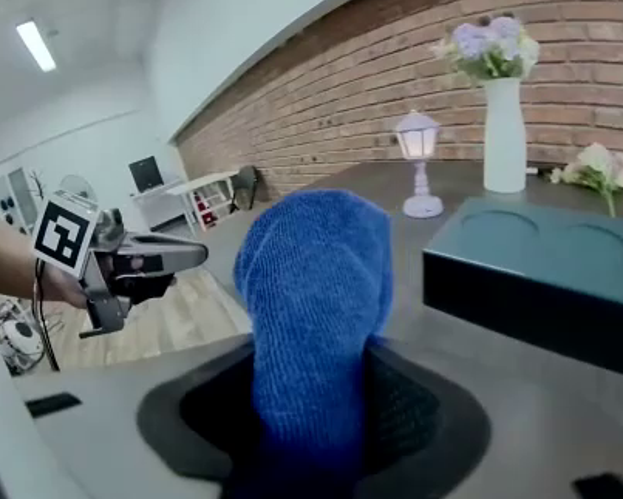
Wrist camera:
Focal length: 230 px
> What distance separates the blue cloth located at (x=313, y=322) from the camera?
8.4 centimeters.
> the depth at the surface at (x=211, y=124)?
208.7 centimeters.
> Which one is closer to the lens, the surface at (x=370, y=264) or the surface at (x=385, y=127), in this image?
The surface at (x=370, y=264).
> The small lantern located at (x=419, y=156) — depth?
36.0 centimeters.
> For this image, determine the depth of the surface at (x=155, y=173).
341.4 centimeters.
